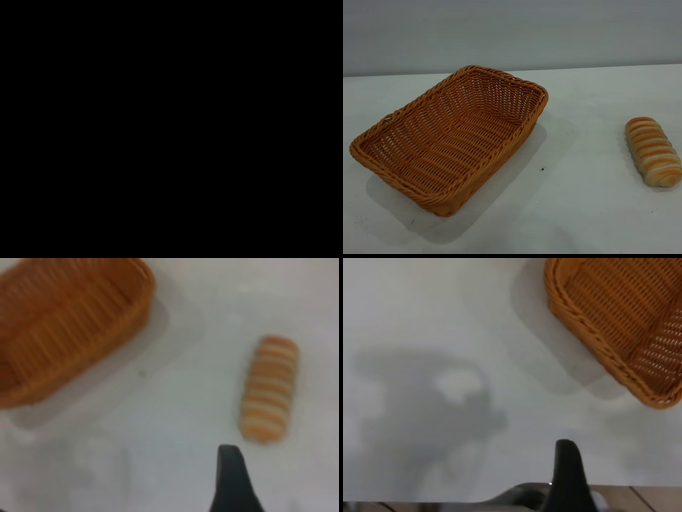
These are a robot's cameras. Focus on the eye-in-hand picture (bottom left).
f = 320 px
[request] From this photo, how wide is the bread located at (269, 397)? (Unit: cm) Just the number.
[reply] 5.9
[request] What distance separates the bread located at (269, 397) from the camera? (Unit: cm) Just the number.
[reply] 39.5
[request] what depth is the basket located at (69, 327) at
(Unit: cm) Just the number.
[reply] 52.0
